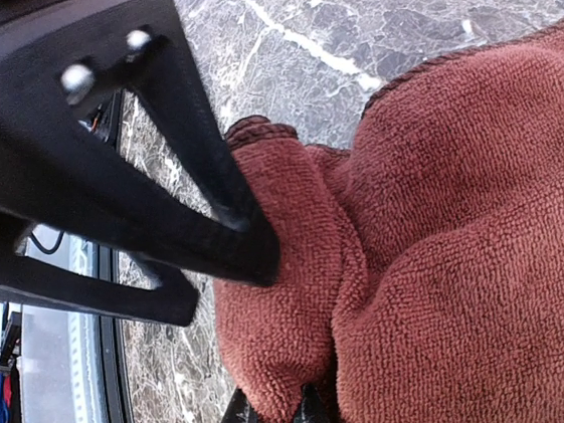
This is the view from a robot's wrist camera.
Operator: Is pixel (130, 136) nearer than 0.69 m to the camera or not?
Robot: Yes.
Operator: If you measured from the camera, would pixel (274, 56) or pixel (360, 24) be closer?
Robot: Pixel (360, 24).
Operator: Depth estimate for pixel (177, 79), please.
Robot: 0.078 m.
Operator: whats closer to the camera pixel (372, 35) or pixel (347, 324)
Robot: Pixel (347, 324).
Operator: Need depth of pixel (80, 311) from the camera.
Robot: 0.085 m.
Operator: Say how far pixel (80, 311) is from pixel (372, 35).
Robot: 0.152 m.
